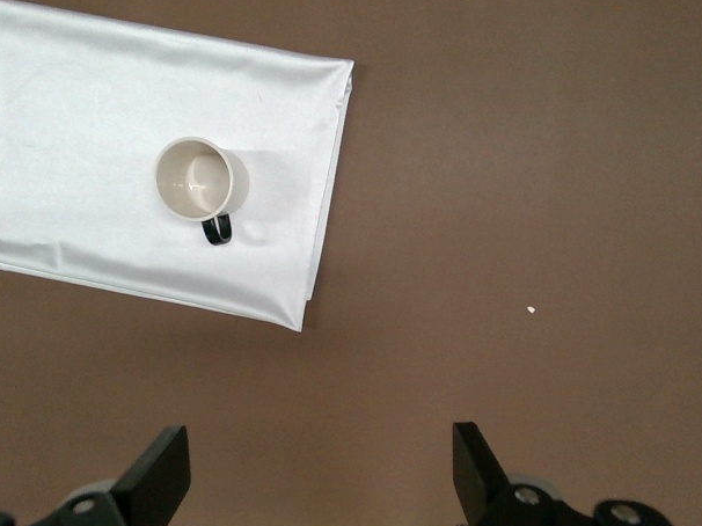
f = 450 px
<question>which is nearer, pixel (28, 429) or pixel (548, 119)</question>
<answer>pixel (548, 119)</answer>
<question>which is nearer, pixel (571, 68) or pixel (73, 499)</question>
<answer>pixel (73, 499)</answer>
<question>What distance is pixel (563, 484) from the camera at? No need to be exact.</question>
<answer>61 cm</answer>
<question>If I drew a straight line from pixel (548, 119) to pixel (571, 68), how long would it be? No need to be exact.</question>
<answer>7 cm</answer>
<question>Along the viewing direction, how far away is pixel (650, 481)? No need to be exact.</question>
<answer>60 cm</answer>
<question>Say the depth of pixel (399, 123). No need to be exact.</question>
<answer>57 cm</answer>
<question>Length of the straight line joining pixel (73, 499) and pixel (28, 429)? No need to be exact.</question>
<answer>71 cm</answer>
